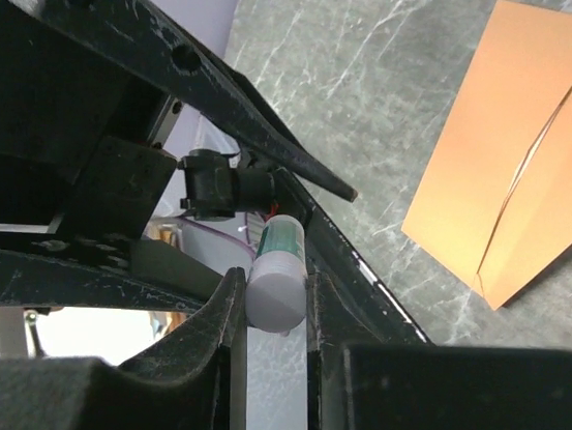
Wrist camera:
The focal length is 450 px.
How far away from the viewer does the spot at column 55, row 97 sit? Depth: 13.7 centimeters.
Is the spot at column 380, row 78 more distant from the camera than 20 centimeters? yes
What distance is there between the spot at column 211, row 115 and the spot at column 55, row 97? Approximately 4.6 centimeters.
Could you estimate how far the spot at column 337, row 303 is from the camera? 10.7 centimeters from the camera.
